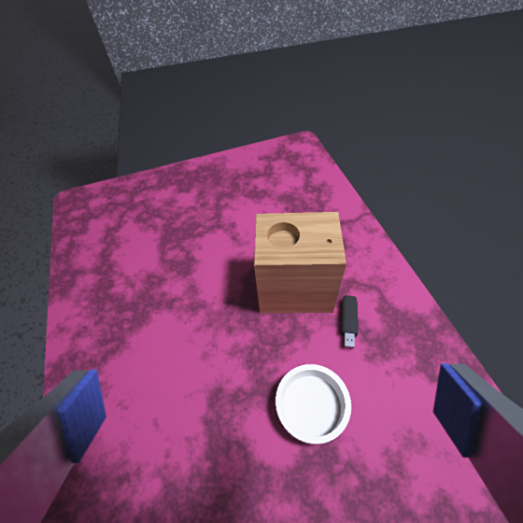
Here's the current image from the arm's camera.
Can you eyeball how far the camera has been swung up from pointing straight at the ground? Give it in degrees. 35
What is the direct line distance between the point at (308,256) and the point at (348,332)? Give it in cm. 8.4
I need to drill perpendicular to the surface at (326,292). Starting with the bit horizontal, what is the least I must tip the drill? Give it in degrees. 0
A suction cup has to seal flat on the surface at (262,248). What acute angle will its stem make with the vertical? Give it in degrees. 0
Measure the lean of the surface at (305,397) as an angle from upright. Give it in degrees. 90
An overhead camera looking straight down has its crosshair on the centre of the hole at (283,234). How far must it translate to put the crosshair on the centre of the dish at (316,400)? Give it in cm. 11.1
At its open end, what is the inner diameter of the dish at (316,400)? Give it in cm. 4.7
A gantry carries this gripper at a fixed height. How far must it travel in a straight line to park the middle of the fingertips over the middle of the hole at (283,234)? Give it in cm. 14.3
